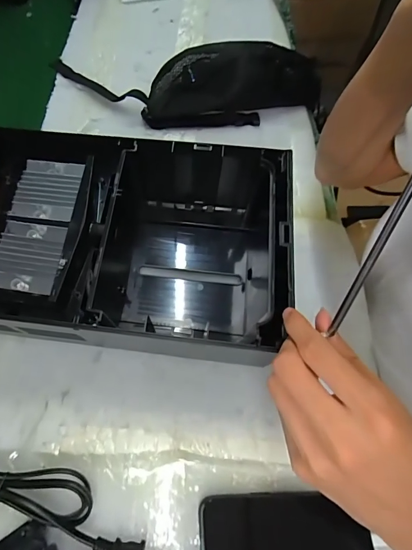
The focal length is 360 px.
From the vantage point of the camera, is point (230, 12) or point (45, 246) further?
point (230, 12)

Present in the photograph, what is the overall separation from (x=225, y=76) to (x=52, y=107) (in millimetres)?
282

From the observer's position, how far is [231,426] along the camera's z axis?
14.96 inches

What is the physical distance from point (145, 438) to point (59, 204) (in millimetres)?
245

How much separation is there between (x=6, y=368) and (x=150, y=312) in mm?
171

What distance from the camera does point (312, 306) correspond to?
44.0 centimetres

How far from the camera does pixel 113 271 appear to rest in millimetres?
428

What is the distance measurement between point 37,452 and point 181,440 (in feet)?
0.463

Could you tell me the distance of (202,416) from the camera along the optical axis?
1.266 feet

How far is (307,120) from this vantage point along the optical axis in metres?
0.585

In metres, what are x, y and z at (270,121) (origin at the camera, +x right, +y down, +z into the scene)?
(0.100, -0.245, 0.556)

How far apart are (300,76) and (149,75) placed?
265mm

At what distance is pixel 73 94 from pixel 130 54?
0.152 m

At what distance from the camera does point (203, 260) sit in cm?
43.9

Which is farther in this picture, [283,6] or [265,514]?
[283,6]

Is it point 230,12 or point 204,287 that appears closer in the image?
point 204,287

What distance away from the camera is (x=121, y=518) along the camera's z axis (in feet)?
1.148

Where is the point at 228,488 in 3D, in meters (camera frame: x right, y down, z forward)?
(0.019, 0.199, 0.365)

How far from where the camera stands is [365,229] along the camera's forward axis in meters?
1.002

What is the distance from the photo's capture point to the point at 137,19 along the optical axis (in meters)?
0.701

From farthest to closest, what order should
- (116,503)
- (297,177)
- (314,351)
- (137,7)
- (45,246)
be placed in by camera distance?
(137,7) > (297,177) > (116,503) > (45,246) > (314,351)

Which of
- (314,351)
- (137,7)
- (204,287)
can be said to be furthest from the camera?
(137,7)

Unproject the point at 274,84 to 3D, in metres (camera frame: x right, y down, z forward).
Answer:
(0.103, -0.294, 0.532)
